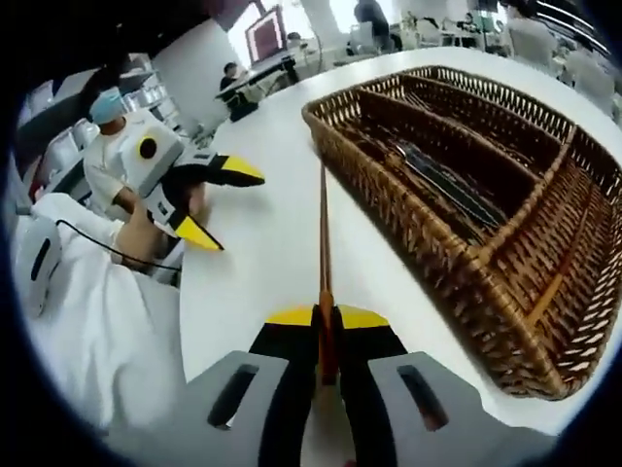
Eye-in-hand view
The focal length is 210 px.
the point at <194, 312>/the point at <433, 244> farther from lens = point at <194, 312>
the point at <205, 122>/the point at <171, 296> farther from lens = point at <205, 122>
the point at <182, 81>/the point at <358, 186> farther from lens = point at <182, 81>
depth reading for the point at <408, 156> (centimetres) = 17.3
